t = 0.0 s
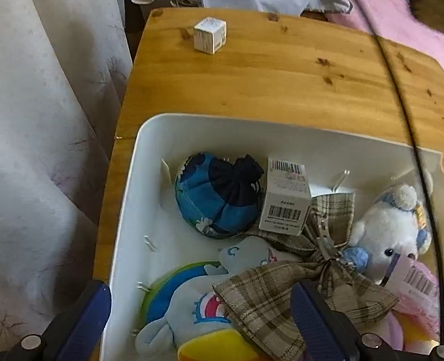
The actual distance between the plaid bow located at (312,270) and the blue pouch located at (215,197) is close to 9.4 centimetres.
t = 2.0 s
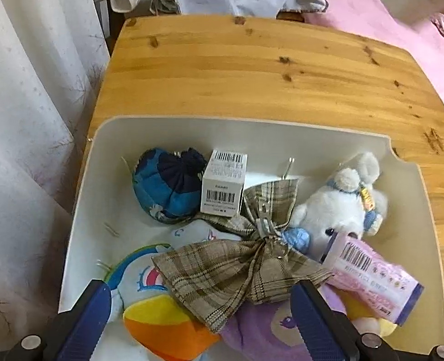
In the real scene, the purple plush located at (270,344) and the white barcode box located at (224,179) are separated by 13.9 centimetres, point to point.
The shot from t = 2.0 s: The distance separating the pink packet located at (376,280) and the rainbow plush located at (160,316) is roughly 17.1 centimetres.
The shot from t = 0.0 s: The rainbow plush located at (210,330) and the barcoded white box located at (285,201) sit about 11.1 centimetres from each other.
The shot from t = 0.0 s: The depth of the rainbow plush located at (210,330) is 15.9 centimetres.
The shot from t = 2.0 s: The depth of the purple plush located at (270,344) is 17.1 centimetres.
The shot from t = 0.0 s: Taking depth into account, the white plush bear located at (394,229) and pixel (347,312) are 10.6 centimetres apart.
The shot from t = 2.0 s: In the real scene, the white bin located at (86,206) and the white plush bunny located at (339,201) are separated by 22.8 centimetres, point to point.
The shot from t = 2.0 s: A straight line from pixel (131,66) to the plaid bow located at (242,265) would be 37.7 centimetres long.
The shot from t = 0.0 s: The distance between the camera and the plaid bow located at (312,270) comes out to 19.1 centimetres.
